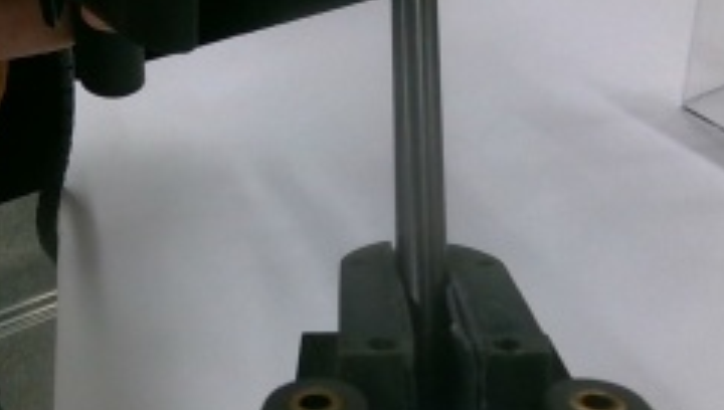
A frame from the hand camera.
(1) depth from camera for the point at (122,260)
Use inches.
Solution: 12.0
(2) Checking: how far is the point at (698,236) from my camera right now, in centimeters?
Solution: 25.8
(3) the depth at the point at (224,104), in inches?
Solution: 16.5
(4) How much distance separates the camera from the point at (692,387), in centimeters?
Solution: 20.5
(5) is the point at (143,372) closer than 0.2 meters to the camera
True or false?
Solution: False
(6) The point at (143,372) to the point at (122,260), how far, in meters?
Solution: 0.076
